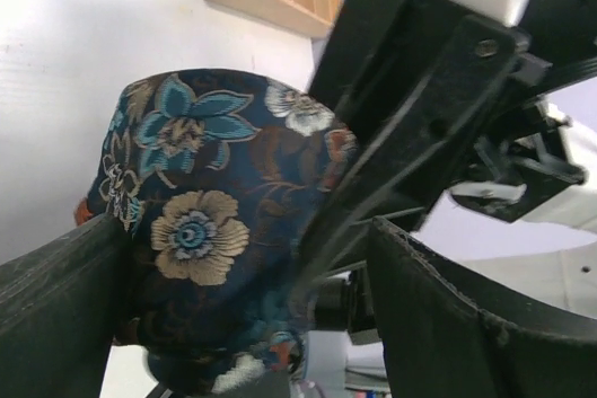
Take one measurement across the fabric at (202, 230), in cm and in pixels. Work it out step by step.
Actual size: about 9.4 cm
Edge pixels: (166, 385), (240, 73)
Size in the image = sqrt((240 - 166)^2 + (385 - 73)^2) = 321 px
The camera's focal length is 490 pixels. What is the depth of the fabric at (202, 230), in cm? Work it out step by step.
Depth = focal length * actual size / size in the image = 490 * 9.4 / 321 = 14.3 cm
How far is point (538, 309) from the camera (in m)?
0.077
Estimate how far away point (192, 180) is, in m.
0.136
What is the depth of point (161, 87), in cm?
14.5
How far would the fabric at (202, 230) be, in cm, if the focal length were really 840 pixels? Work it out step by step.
Depth = focal length * actual size / size in the image = 840 * 9.4 / 321 = 24.6 cm
